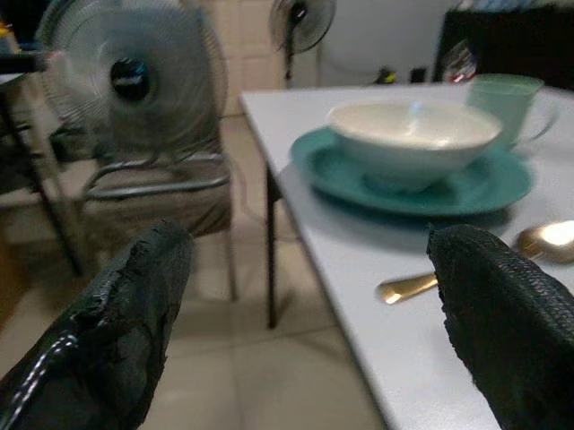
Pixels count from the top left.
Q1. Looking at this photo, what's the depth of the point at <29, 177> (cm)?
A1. 104.2

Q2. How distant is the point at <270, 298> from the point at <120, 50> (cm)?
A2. 69.5

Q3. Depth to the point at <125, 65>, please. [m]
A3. 0.830

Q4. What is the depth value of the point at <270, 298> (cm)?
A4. 95.4

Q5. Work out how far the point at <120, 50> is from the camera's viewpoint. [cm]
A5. 82.3

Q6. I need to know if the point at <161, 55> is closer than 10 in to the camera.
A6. No.

